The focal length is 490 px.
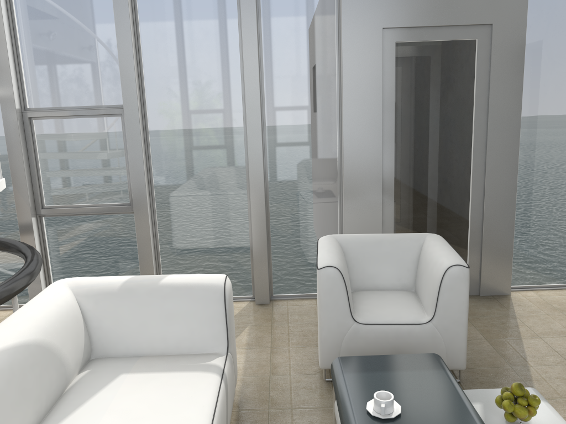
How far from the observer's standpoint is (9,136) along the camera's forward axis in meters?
3.70

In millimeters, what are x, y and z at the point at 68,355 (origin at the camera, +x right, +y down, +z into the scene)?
(-955, 642, 2185)

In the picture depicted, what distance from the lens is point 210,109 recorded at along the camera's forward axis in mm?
3784

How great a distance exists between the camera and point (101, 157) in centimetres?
385

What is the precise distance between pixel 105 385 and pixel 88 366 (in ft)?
0.80

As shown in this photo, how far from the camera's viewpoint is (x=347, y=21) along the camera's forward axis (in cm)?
355

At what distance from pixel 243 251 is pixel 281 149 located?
886 mm

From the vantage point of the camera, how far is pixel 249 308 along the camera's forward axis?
3920mm

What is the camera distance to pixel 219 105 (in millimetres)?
3778

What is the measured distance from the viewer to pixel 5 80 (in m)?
3.62

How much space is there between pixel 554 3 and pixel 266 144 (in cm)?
238

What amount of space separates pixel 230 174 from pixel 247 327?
1.19 metres

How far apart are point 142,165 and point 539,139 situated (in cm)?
310

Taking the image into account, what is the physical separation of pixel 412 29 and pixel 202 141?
178 cm

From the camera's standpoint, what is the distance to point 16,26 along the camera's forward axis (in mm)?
3655

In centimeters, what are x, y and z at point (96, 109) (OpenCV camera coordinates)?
(-142, -79, 374)

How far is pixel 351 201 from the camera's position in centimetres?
382

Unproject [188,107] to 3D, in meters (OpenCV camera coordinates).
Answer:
(-0.73, -0.80, 3.78)

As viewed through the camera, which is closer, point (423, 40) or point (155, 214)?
point (423, 40)

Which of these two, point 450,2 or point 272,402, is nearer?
point 272,402

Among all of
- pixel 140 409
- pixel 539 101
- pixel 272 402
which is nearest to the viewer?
pixel 140 409

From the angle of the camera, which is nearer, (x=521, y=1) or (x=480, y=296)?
(x=521, y=1)

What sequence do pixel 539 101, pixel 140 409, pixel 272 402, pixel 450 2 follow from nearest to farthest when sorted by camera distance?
pixel 140 409, pixel 272 402, pixel 450 2, pixel 539 101
